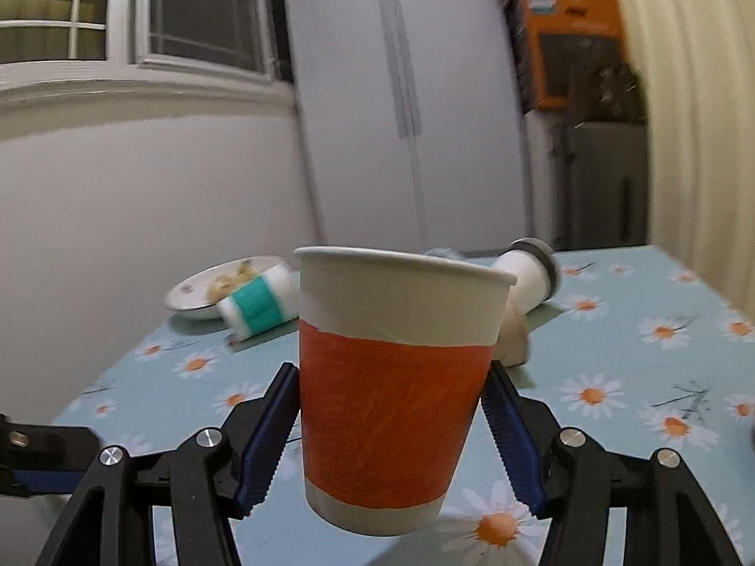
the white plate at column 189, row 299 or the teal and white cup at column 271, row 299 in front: the teal and white cup
